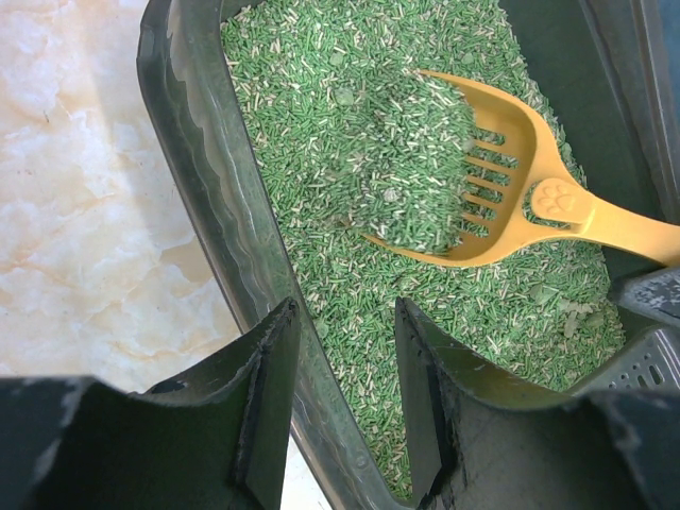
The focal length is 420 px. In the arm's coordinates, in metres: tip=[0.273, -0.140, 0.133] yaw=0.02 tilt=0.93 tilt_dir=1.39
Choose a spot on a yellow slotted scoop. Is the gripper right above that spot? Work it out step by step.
Yellow slotted scoop: pixel (591, 218)
Where the gripper would land: (305, 294)
Error right in the picture ~ 0.125 m
Error up in the picture ~ 0.038 m
Picture right, in the arm's axes = (cos(yaw), sin(yaw)) = (cos(0.02), sin(0.02)) = (1.000, 0.020)
Picture up, in the arm's axes = (-sin(yaw), cos(yaw)) = (-0.020, 1.000)
Move = error right * picture right + error up * picture up = 0.125 * (1.000, 0.020) + 0.038 * (-0.020, 1.000) = (0.124, 0.041) m
New position = tip + move = (0.273, -0.140) + (0.124, 0.041) = (0.397, -0.099) m
Length of the move = sqrt(0.124**2 + 0.041**2) = 0.131 m
Lined up (within 0.02 m)? 0.131 >= 0.02, so no
